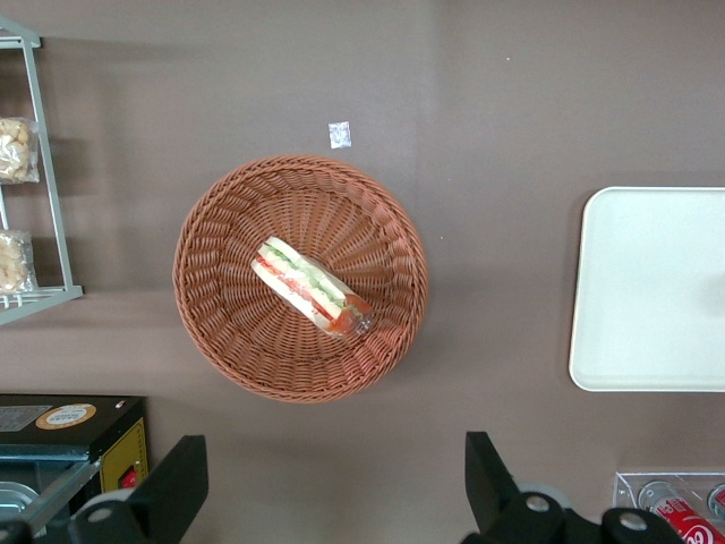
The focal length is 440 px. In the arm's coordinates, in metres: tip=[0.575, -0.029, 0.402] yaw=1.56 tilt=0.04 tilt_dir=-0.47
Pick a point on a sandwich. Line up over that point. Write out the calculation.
Sandwich: at (312, 287)
Going straight down, the gripper lands at: (359, 257)
Offset right in the image ≈ -0.049 m
Offset up in the image ≈ -0.019 m
Image right, in the arm's axes = (cos(yaw), sin(yaw)) = (cos(1.56), sin(1.56)) = (0.011, 1.000)
Image up, in the arm's axes = (-sin(yaw), cos(yaw)) = (-1.000, 0.011)
Move = offset right × image right + offset up × image up = -0.049 × (0.011, 1.000) + (-0.019) × (-1.000, 0.011) = (0.018, -0.049) m
New position = tip + move = (0.575, -0.029) + (0.018, -0.049) = (0.593, -0.078) m
Length of the move = √(0.018² + (-0.049)²) = 0.052 m
Lined up before the move (within 0.02 m)? 0.052 ≥ 0.02, so no
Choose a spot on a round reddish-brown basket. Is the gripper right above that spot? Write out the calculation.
Round reddish-brown basket: at (227, 329)
Going straight down, the gripper lands at: (359, 257)
Offset right in the image ≈ -0.168 m
Offset up in the image ≈ -0.090 m
Image right, in the arm's axes = (cos(yaw), sin(yaw)) = (cos(1.56), sin(1.56)) = (0.011, 1.000)
Image up, in the arm's axes = (-sin(yaw), cos(yaw)) = (-1.000, 0.011)
Move = offset right × image right + offset up × image up = -0.168 × (0.011, 1.000) + (-0.090) × (-1.000, 0.011) = (0.088, -0.169) m
New position = tip + move = (0.575, -0.029) + (0.088, -0.169) = (0.663, -0.198) m
Length of the move = √(0.088² + (-0.169)²) = 0.191 m
Lined up (within 0.02 m)? 0.191 ≥ 0.02, so no
